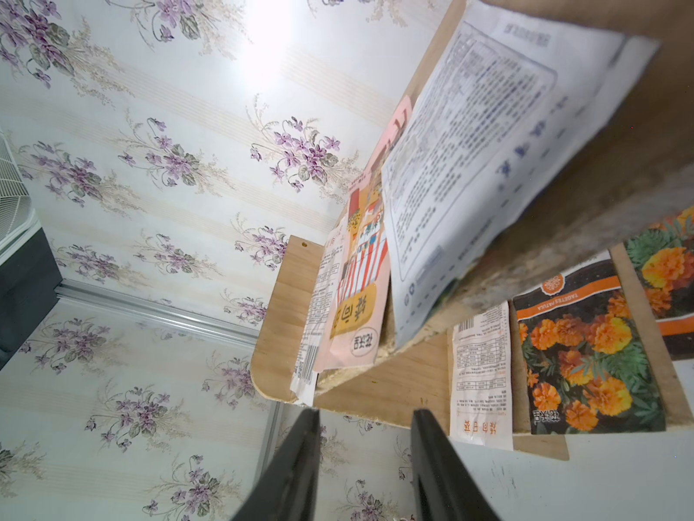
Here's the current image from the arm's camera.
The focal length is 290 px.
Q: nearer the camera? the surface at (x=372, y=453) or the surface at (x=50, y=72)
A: the surface at (x=50, y=72)
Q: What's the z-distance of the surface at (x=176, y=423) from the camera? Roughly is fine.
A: around 671 millimetres
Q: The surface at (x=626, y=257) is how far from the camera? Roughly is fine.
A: around 238 millimetres
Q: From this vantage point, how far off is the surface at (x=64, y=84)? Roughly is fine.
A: around 425 millimetres
